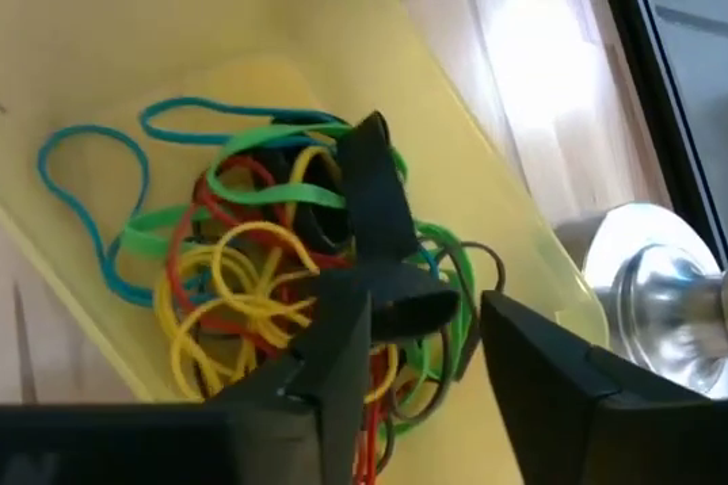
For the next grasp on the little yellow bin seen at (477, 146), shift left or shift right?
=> Right
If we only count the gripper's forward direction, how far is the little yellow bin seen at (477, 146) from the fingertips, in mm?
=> 62 mm
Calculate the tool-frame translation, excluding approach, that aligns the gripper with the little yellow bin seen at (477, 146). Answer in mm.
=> Right: 19 mm, up: 31 mm
